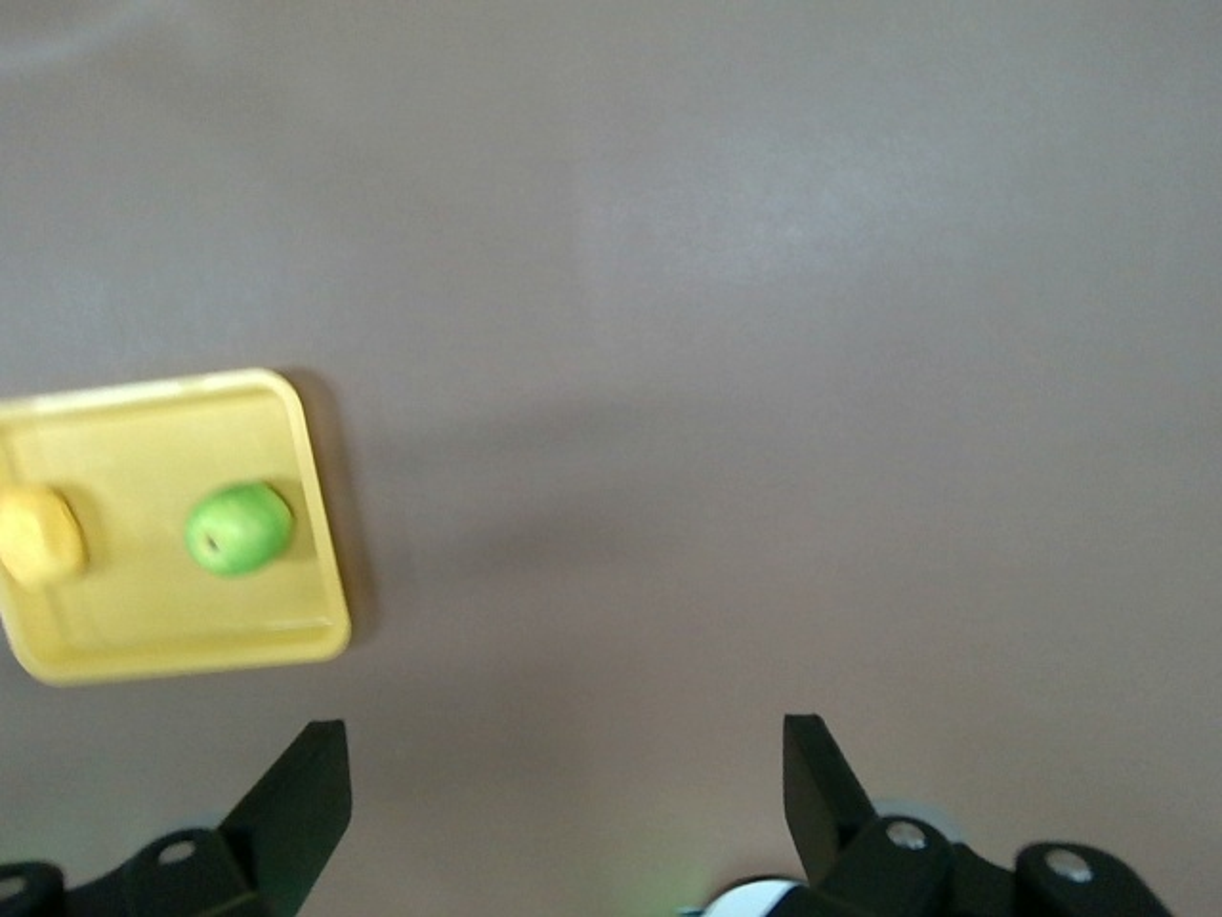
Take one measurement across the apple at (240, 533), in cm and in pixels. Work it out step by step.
Actual span ≈ 7.2 cm
Edge pixels: (220, 492), (258, 569)
Span in the image = sqrt((258 - 220)^2 + (569 - 492)^2) = 86 px
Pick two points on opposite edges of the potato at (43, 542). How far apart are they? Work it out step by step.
Actual span ≈ 9.1 cm
Edge pixels: (43, 486), (43, 587)
Span in the image = 587 - 486 = 101 px
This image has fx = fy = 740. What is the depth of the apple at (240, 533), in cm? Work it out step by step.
Depth = focal length * actual span / span in the image = 740 * 7.2 / 86 = 62.0 cm
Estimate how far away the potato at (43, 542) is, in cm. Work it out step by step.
Depth = focal length * actual span / span in the image = 740 * 9.1 / 101 = 66.7 cm
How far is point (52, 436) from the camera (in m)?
0.670
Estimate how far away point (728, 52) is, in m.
0.563
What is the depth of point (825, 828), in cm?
11.8
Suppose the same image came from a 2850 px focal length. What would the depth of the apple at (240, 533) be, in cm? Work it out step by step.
Depth = focal length * actual span / span in the image = 2850 * 7.2 / 86 = 238.6 cm
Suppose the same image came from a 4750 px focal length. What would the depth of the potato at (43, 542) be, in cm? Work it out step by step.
Depth = focal length * actual span / span in the image = 4750 * 9.1 / 101 = 428.0 cm
